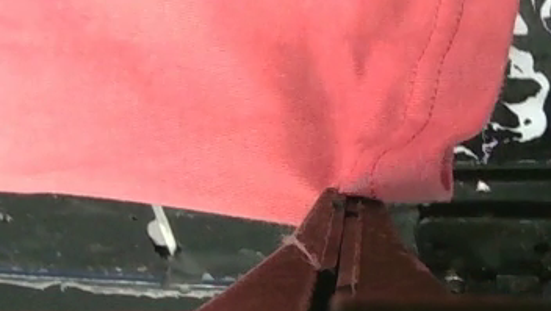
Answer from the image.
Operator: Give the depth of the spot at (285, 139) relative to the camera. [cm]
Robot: 23cm
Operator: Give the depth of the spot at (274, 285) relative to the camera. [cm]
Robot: 9cm
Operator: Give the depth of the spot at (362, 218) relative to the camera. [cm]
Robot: 12cm
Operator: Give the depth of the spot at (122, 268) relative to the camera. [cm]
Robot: 36cm
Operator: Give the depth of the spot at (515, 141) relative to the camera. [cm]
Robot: 23cm
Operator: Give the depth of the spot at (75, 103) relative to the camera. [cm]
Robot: 26cm
